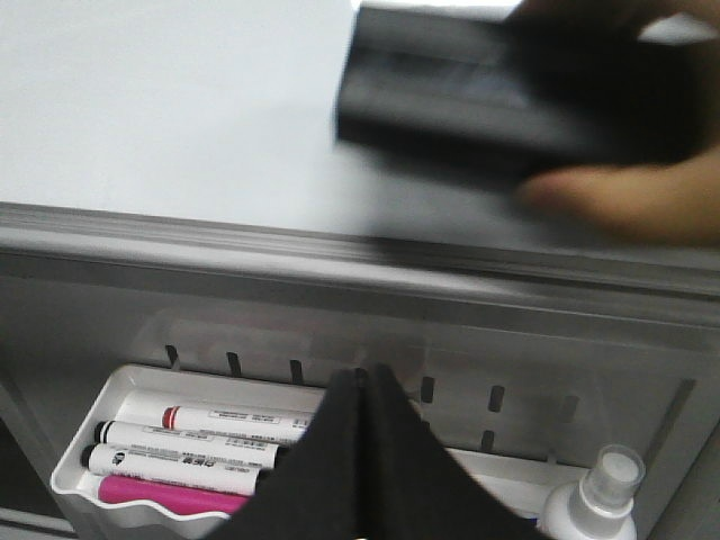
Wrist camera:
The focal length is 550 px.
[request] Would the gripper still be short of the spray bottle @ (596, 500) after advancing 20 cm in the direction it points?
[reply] No.
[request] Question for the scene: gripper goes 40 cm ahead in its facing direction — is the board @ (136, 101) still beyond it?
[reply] No.
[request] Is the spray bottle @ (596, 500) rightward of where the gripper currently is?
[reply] Yes.
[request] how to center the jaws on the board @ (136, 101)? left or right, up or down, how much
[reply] To point right at the board @ (136, 101), I need to shift 10.0 cm to the left and 4.9 cm up.
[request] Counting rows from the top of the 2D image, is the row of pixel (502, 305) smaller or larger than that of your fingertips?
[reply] The row number is smaller for pixel (502, 305).
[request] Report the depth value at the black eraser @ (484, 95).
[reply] The distance from the camera to the black eraser @ (484, 95) is 15.6 cm.
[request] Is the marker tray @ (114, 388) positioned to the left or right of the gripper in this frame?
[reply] Relative to the gripper, the marker tray @ (114, 388) is on the left.
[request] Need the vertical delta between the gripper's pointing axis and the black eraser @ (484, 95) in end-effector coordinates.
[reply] On the wrist cam picture, the black eraser @ (484, 95) is away from where the fingers aim, vertically, by 5.9 cm up.
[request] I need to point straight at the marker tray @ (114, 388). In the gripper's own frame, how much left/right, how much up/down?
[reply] To center the marker tray @ (114, 388) on the tool axis, the gripper moves 15.3 cm to the left and 12.5 cm down.
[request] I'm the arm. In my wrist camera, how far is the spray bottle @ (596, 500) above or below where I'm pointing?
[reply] In the gripper frame, the vertical correction needed to align with the spray bottle @ (596, 500) is 12.9 cm down.
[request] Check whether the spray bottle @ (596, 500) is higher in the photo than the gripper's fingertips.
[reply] No.
